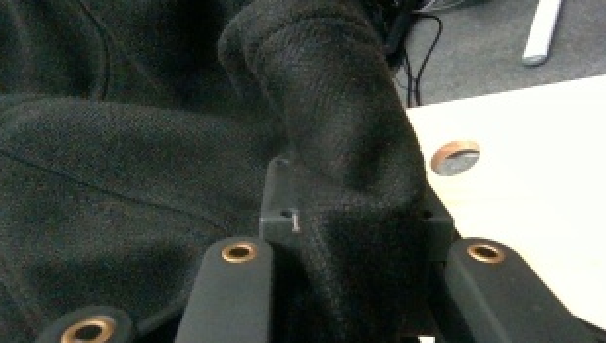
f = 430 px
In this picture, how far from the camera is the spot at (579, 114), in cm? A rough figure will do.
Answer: 38
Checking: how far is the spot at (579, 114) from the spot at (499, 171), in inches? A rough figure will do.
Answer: 3
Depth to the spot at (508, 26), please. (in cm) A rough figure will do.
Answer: 152
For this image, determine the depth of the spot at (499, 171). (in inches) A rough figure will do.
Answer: 15
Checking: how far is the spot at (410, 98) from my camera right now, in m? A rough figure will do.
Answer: 1.56
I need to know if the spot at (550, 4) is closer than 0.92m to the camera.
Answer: No.
